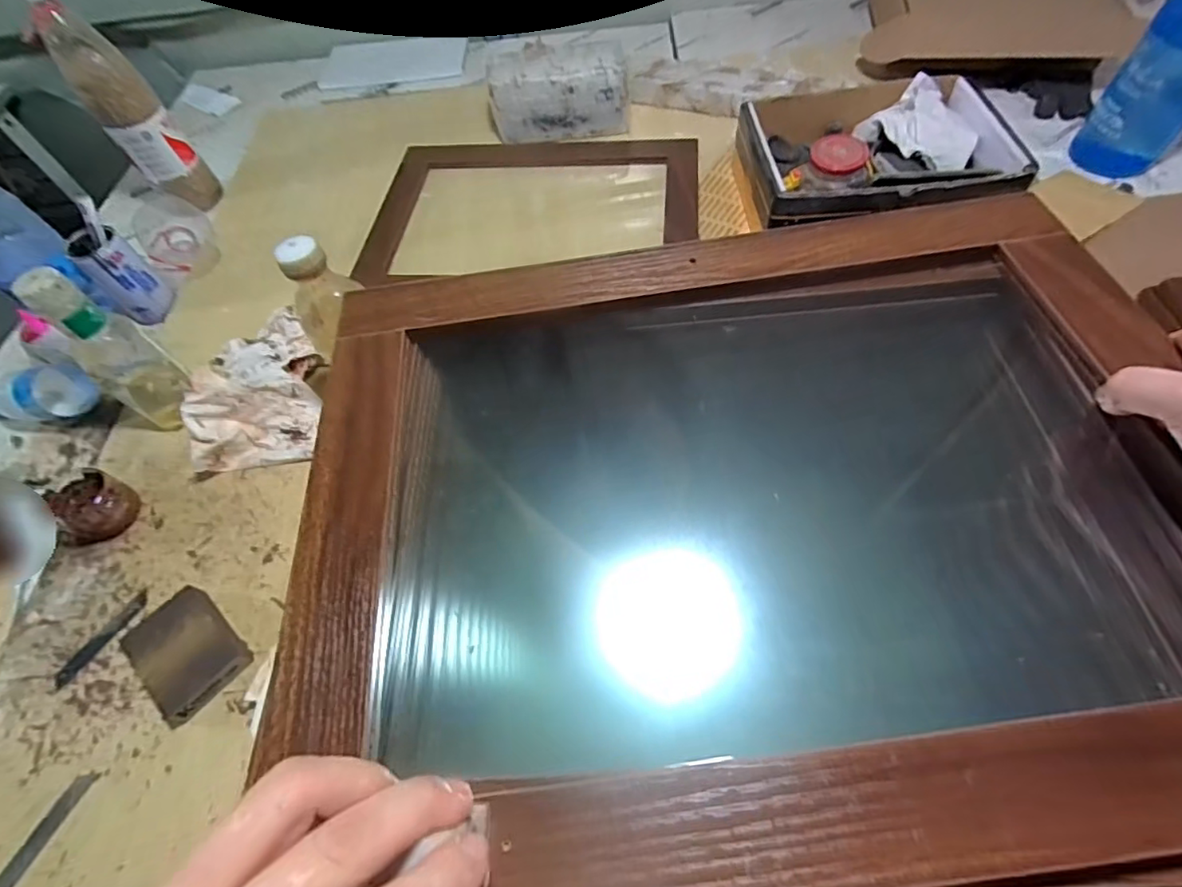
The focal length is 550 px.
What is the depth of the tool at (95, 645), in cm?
53.0
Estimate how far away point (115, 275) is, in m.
0.71
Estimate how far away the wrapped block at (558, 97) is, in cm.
89.8
